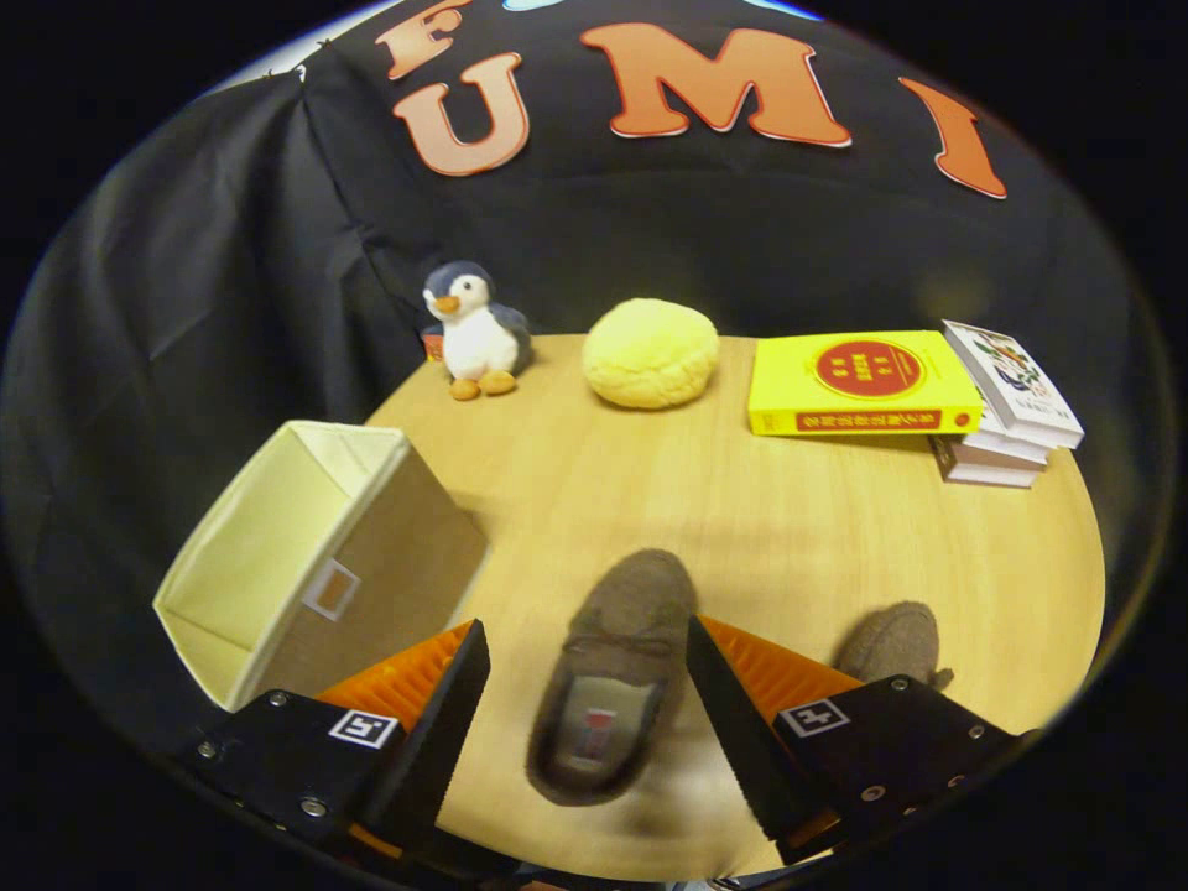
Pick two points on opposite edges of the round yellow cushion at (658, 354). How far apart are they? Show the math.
Physical span ≈ 16.8 cm
Endpoints: (581, 348), (720, 360)
Span in the image = √((720 − 581)² + (360 − 348)²) = 140 px
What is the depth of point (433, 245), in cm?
80.6
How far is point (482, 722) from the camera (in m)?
0.264
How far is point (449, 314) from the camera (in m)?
0.531
